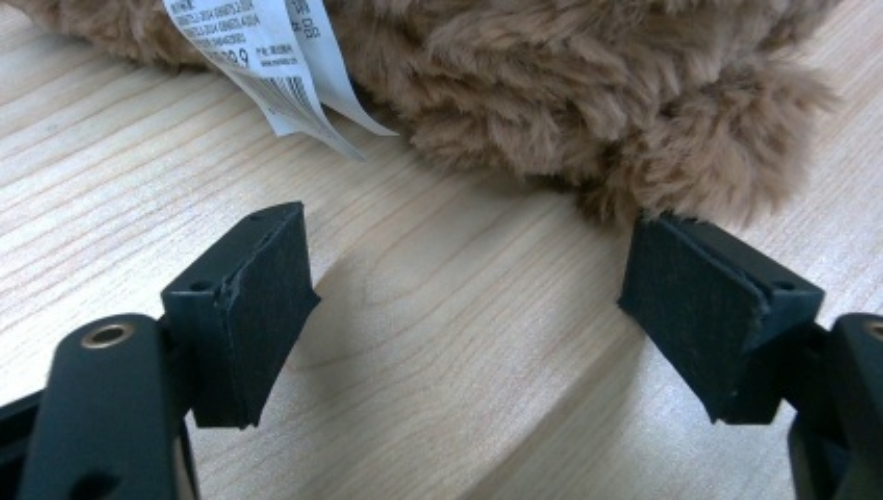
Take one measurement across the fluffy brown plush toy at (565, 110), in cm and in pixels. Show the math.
Actual size ≈ 8.0 cm
Opposite edges: (394, 110), (815, 110)
Size in the image = 815 - 394 = 421 px
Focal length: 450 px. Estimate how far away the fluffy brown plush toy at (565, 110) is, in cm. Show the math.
Depth = focal length × actual size / size in the image = 450 × 8.0 / 421 = 8.6 cm
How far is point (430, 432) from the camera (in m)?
0.092
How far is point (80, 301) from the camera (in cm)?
10.1
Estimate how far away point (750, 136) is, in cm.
8.3
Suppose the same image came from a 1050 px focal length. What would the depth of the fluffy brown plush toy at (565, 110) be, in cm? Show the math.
Depth = focal length × actual size / size in the image = 1050 × 8.0 / 421 = 20.0 cm
